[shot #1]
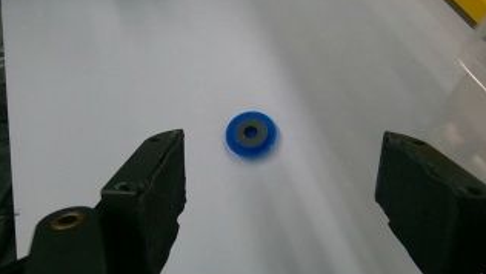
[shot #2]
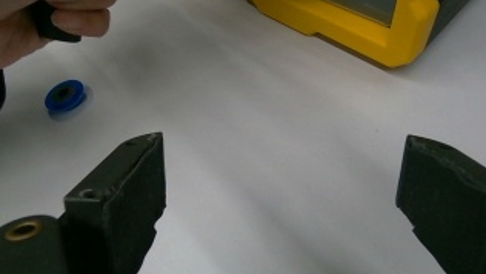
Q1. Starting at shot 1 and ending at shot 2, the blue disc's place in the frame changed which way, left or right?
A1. Left

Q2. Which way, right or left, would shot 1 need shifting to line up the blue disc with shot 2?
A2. Left

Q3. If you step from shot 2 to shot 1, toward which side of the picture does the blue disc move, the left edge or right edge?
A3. Right edge

